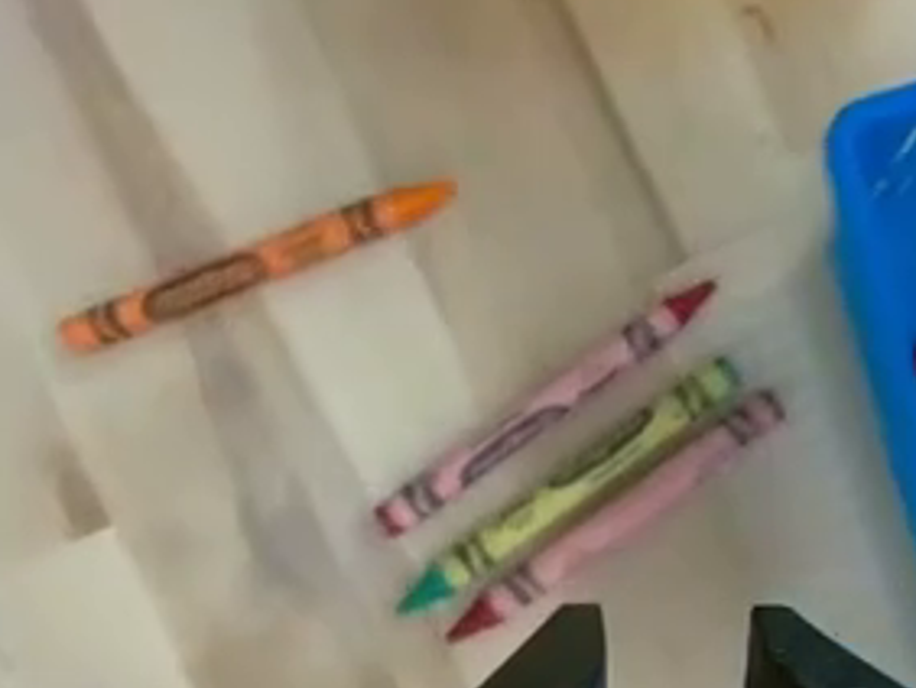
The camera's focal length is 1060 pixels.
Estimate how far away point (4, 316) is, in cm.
23.7
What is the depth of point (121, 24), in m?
0.234
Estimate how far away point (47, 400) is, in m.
0.239
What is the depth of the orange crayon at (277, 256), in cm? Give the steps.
Physical size: about 9.3 cm
Opposite edges: (63, 343), (452, 187)
Apparent size = sqrt((452 - 63)^2 + (343 - 187)^2) = 419 px
Distance = focal length * physical size / apparent size = 1060 * 9.3 / 419 = 23.5 cm
